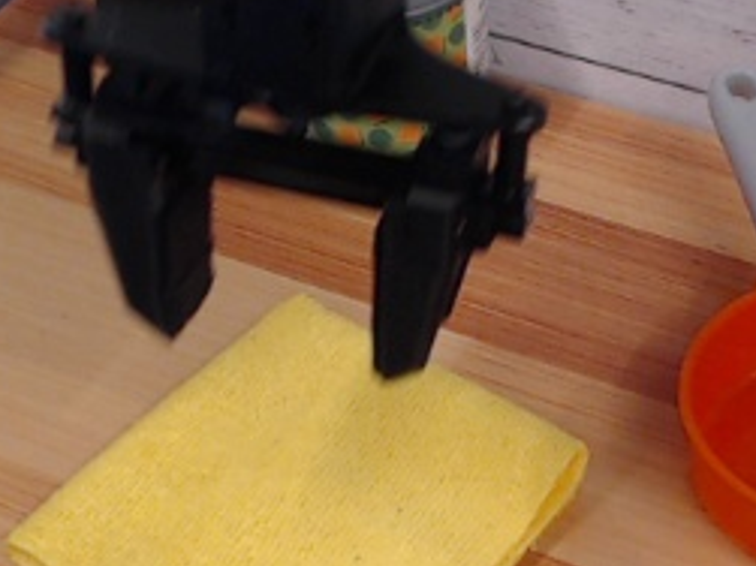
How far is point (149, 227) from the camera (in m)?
0.38
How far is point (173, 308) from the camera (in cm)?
39.7
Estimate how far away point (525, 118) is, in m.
0.35
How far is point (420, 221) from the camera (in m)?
0.36
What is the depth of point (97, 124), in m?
0.36
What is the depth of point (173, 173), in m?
0.38
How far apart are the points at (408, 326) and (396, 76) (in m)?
0.05
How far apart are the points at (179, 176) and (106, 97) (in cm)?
2.4
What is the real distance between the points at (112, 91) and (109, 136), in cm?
1.0
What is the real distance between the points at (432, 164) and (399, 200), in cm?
1.0
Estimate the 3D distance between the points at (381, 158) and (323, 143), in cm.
1.3
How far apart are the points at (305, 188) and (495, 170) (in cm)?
4.0
